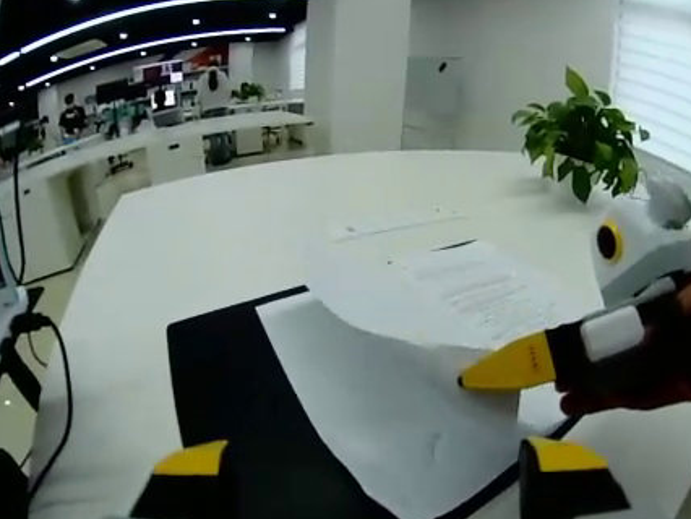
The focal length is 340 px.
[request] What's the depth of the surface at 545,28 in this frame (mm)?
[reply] Approx. 1963 millimetres
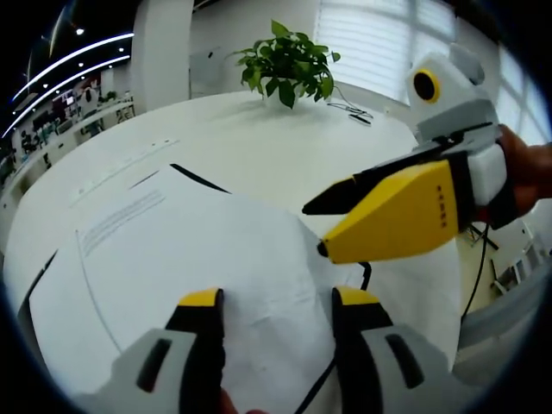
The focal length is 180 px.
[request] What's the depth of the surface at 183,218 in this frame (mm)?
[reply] Approx. 170 millimetres
